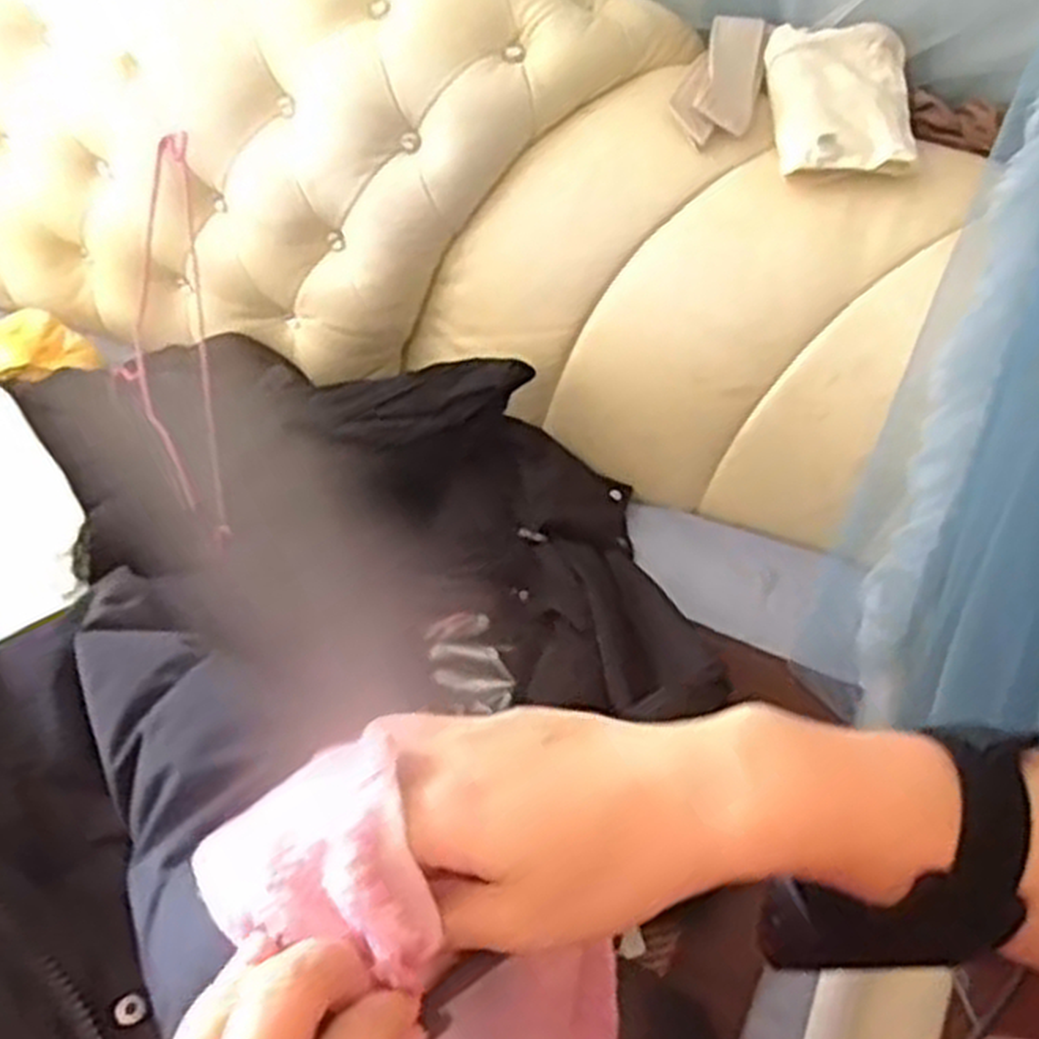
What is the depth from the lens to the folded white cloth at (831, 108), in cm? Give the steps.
Opposite edges: (765, 90), (908, 90)
Physical span across the line of sight: about 13.7 cm
Span in pixels = 908 - 765 = 143 px
Focal length: about 1090 px
Distance from the camera = focal length * physical span / span in pixels = 1090 * 13.7 / 143 = 104.4 cm
